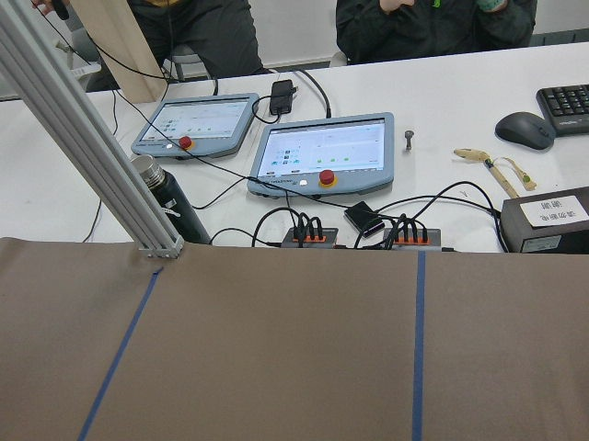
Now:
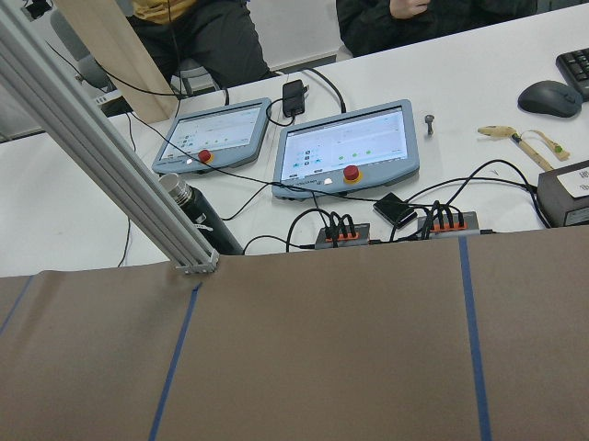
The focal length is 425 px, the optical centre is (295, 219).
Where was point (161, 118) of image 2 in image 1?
[147, 100]
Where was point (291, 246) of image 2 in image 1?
[257, 242]
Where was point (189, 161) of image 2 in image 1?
[169, 145]
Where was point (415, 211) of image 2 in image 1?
[383, 222]
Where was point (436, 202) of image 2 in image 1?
[403, 215]
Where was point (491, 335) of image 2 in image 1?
[436, 349]
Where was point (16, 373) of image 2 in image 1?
out of view
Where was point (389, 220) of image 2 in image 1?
[357, 228]
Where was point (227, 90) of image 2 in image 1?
[217, 81]
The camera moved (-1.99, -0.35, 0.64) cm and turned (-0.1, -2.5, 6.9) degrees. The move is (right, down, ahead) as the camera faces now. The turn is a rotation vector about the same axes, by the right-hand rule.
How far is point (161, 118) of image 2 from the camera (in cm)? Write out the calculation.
In image 1: (147, 100)
Lens distortion: small
Without the rotation = (147, 100) rotated by (0.1, 2.5, -6.9) degrees = (154, 118)
Disparity in x = 154 - 161 = -7 px, too small to triangulate
Depth by eye ≈ 126.3 cm
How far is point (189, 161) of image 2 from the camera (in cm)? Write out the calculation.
In image 1: (169, 145)
Lens distortion: small
Without the rotation = (169, 145) rotated by (0.1, 2.5, -6.9) degrees = (181, 160)
Disparity in x = 181 - 189 = -8 px, too small to triangulate
Depth by eye ≈ 103.7 cm
